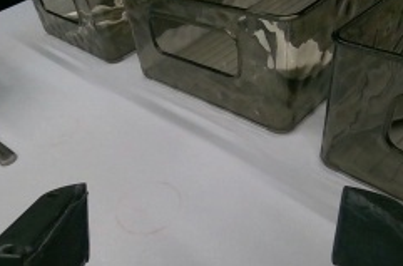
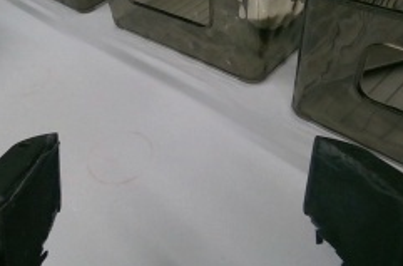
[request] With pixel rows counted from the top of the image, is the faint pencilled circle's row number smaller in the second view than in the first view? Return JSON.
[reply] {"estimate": "yes"}
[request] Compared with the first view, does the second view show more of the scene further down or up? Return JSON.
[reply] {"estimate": "down"}
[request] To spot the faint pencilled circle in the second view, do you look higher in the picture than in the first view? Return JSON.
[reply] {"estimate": "yes"}
